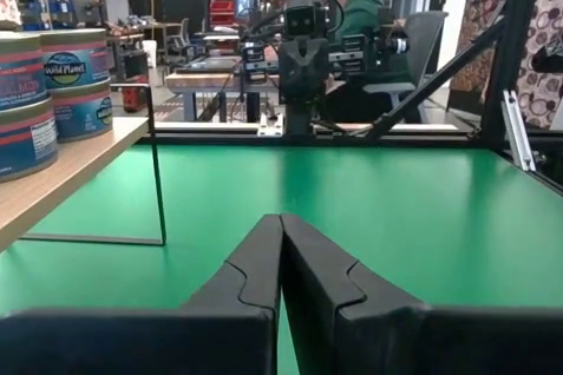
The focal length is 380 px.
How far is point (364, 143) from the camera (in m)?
0.76
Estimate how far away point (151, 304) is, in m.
0.34
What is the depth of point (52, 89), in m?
0.29
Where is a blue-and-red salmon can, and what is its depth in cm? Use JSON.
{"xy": [76, 63], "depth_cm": 29.6}
